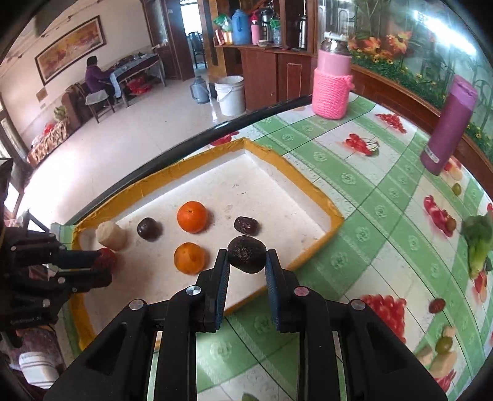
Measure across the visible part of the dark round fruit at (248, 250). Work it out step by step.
Physical size: about 2.3 cm
Edges: (239, 269), (255, 238)
Apparent size = sqrt((255 - 239)^2 + (269 - 238)^2) = 35 px
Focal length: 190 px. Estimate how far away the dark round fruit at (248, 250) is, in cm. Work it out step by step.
Distance from the camera = focal length * physical size / apparent size = 190 * 2.3 / 35 = 12.5 cm
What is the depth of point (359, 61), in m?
0.722
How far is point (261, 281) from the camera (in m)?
0.174
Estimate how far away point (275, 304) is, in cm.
7.7
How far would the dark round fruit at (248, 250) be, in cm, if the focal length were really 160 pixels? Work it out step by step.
Distance from the camera = focal length * physical size / apparent size = 160 * 2.3 / 35 = 10.5 cm
